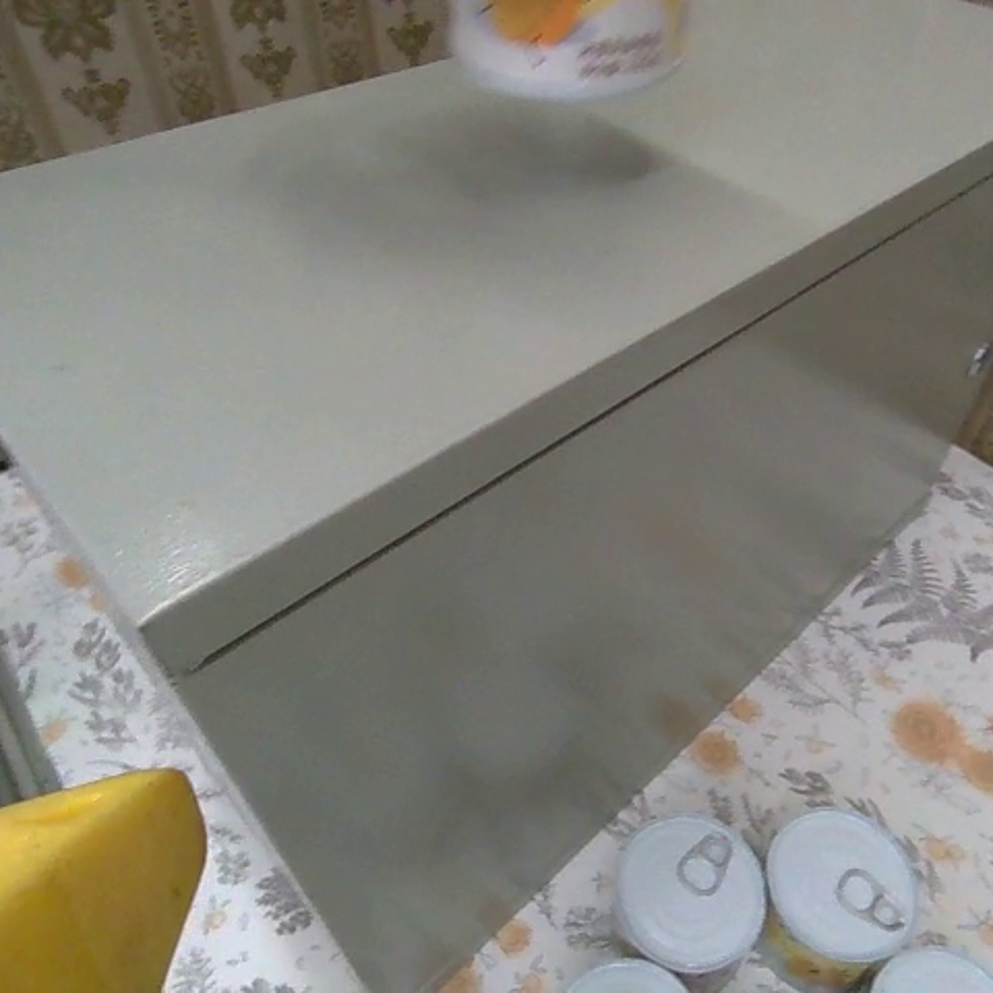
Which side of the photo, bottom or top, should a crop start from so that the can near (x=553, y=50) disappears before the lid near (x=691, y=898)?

top

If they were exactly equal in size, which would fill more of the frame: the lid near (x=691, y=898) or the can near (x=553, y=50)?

the can

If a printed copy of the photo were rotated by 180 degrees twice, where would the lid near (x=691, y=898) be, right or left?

right

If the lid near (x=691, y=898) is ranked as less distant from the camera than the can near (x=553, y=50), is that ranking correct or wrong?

wrong

